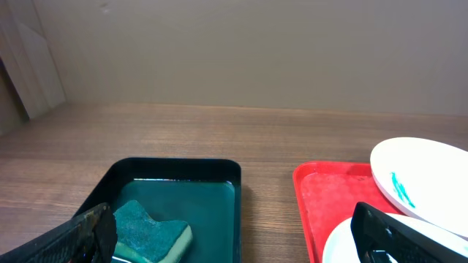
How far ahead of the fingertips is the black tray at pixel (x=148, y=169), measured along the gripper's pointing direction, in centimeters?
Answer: Along the tool axis, the black tray at pixel (x=148, y=169) sits beyond the tool tip by 22.6 cm.
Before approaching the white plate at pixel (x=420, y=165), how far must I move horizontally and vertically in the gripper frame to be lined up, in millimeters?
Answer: To line the gripper up with the white plate at pixel (x=420, y=165) in its own frame, it should move 300 mm right and 143 mm down.
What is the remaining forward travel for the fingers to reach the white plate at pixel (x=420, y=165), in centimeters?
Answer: The approach depth from the fingertips to the white plate at pixel (x=420, y=165) is about 24.7 cm.
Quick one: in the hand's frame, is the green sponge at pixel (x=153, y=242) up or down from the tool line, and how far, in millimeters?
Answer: In the tool frame, the vertical correction needed to align with the green sponge at pixel (x=153, y=242) is 135 mm down.
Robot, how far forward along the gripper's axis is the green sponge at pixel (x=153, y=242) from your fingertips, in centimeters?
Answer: The approach depth from the fingertips to the green sponge at pixel (x=153, y=242) is about 9.6 cm.
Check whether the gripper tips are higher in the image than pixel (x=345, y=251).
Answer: Yes.
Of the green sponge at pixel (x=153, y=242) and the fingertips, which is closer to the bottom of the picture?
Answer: The green sponge at pixel (x=153, y=242) is nearer the bottom of the picture than the fingertips.
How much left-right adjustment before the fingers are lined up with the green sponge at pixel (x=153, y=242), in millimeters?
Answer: The lateral offset of the green sponge at pixel (x=153, y=242) from the gripper fingertips is 82 mm left.
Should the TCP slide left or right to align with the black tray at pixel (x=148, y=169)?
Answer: Aligning the TCP with the black tray at pixel (x=148, y=169) requires a shift to the left.
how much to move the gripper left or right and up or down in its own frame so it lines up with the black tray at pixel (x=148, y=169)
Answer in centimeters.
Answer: The alignment correction needed for the black tray at pixel (x=148, y=169) in the tool frame is 12.9 cm left and 13.5 cm down.
